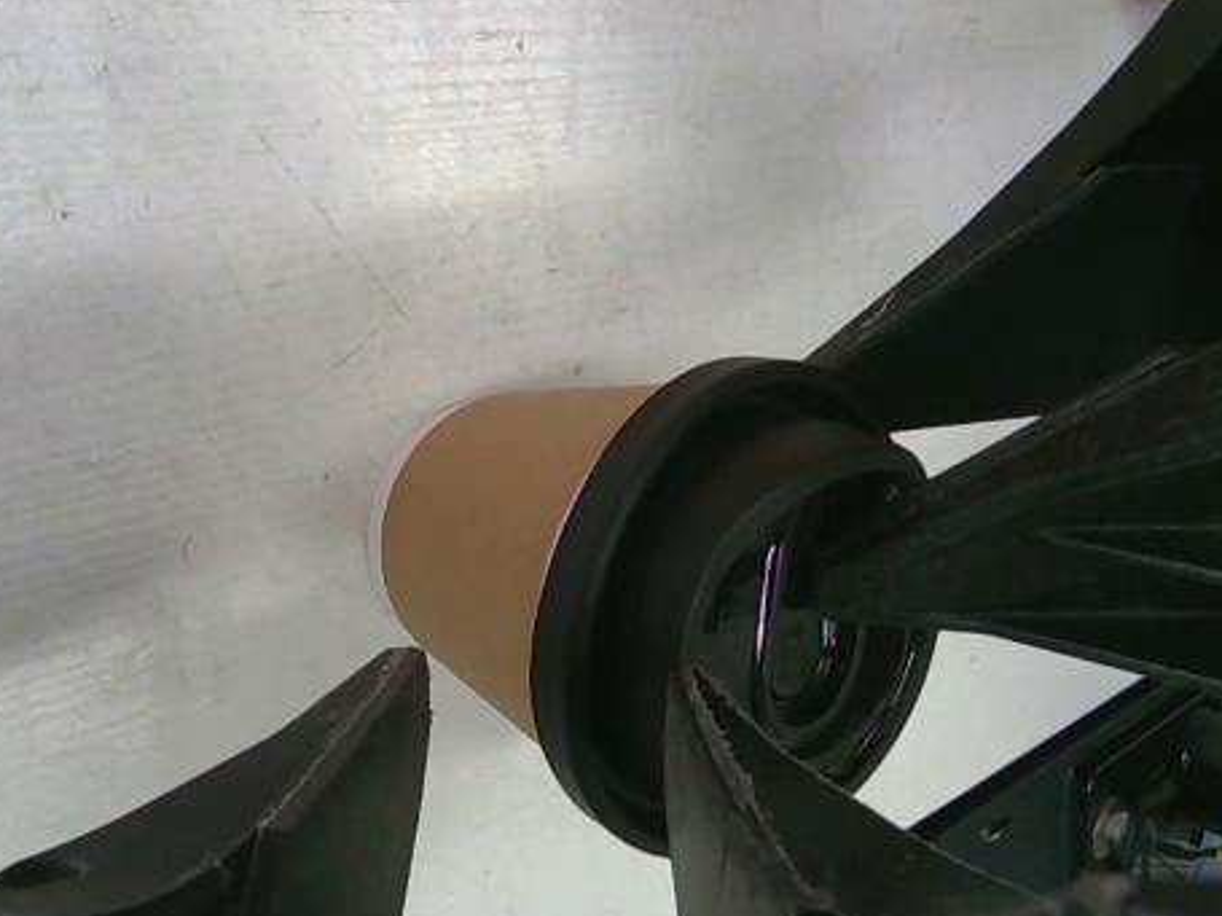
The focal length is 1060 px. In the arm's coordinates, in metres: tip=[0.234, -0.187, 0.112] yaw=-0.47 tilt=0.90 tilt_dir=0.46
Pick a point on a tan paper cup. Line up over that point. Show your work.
Tan paper cup: pixel (484, 487)
Going straight down, the gripper lands at: (281, 561)
Offset right in the image ≈ 0.019 m
Offset up in the image ≈ 0.021 m
Image right, in the arm's axes = (cos(yaw), sin(yaw)) = (cos(-0.47), sin(-0.47)) = (0.892, -0.453)
Image up, in the arm's axes = (-sin(yaw), cos(yaw)) = (0.453, 0.892)
Move = offset right × image right + offset up × image up = 0.019 × (0.892, -0.453) + 0.021 × (0.453, 0.892) = (0.026, 0.010) m
Target = tip + move = (0.234, -0.187) + (0.026, 0.010) = (0.260, -0.177) m
Length of the move = √(0.026² + 0.010²) = 0.028 m
Lined up to begin with (within 0.02 m)? 0.028 ≥ 0.02, so no
